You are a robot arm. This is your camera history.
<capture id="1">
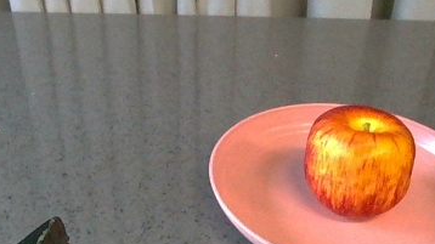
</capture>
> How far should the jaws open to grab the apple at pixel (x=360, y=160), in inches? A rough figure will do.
3 in
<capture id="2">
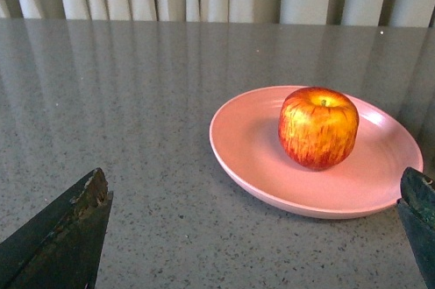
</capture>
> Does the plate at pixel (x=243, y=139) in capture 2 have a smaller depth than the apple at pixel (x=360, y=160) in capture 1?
no
